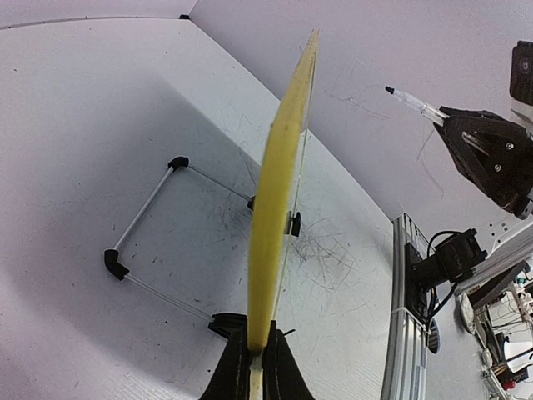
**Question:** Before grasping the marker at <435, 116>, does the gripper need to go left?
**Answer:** No.

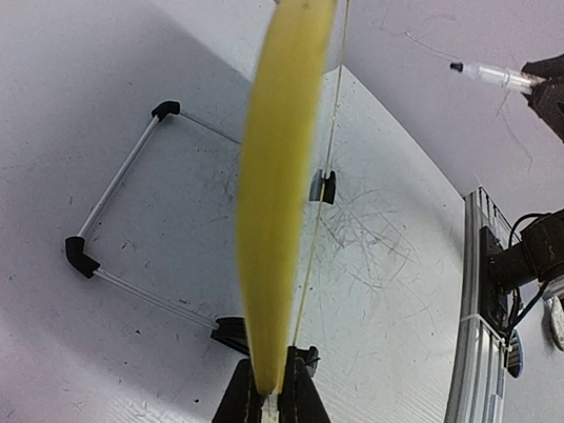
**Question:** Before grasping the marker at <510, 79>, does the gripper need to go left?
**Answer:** No.

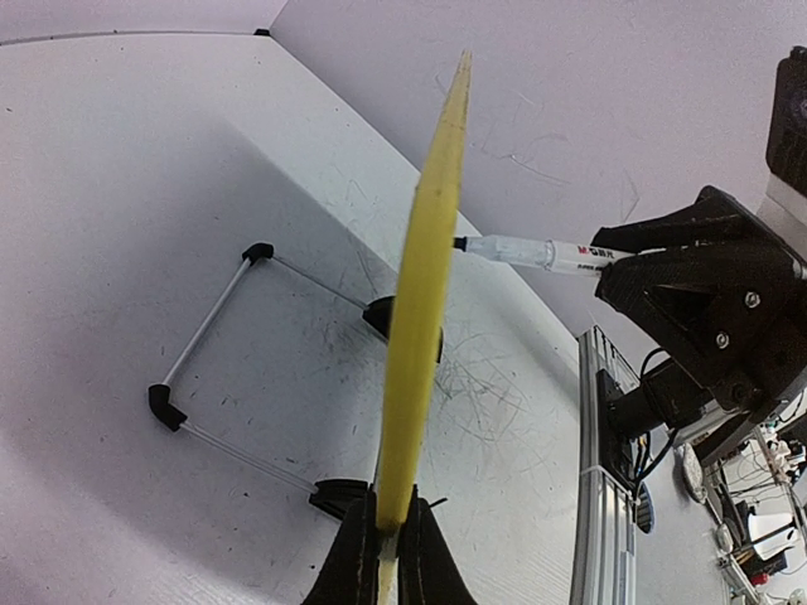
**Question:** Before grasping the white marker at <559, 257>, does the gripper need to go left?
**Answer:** No.

